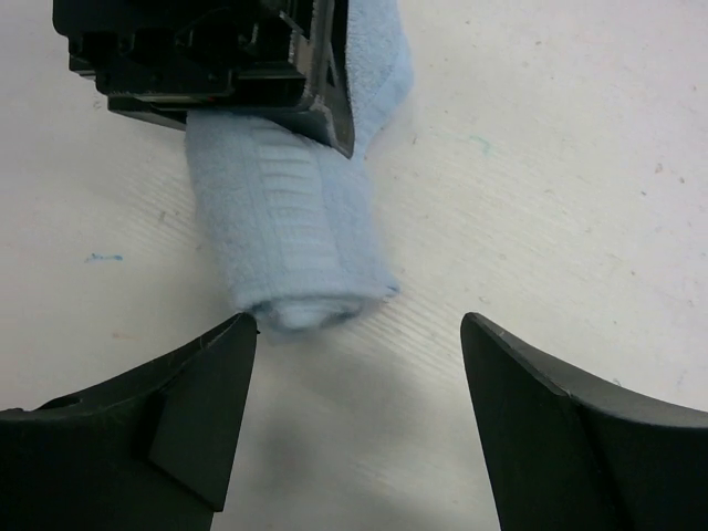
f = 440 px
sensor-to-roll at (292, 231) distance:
0.139 m
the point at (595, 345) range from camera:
0.216 m
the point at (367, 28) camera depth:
0.181 m
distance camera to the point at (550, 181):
0.235 m
